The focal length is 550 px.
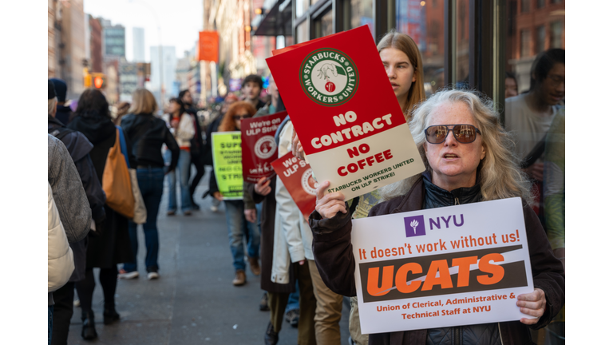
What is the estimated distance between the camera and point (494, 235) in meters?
2.02

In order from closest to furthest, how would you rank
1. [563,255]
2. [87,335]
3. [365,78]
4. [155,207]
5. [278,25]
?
[365,78] < [563,255] < [87,335] < [155,207] < [278,25]

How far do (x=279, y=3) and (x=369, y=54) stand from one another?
9.10 metres

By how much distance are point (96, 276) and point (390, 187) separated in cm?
552

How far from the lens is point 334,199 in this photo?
1.95 m

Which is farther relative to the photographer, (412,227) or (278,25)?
(278,25)

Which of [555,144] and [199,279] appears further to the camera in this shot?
[199,279]

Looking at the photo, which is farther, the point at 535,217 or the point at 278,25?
the point at 278,25

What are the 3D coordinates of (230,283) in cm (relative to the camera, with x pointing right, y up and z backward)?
(-90, -131, -647)

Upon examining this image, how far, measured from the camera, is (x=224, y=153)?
6.25 meters

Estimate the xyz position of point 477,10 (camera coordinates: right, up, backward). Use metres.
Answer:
(1.08, 1.02, -3.46)

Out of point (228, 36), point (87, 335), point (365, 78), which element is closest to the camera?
point (365, 78)

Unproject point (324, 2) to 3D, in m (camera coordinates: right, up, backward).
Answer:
(0.23, 2.19, -7.09)

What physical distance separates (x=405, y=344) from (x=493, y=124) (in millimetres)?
901

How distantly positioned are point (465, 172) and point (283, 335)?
3.22 meters

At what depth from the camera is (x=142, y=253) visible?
791 cm

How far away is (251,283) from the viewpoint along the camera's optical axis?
6500 millimetres

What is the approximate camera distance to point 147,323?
5164mm

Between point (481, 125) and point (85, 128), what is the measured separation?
3.86 meters

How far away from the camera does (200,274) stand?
22.5ft

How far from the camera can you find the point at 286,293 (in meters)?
4.23

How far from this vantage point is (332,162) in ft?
6.39

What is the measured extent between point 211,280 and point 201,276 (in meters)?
0.24
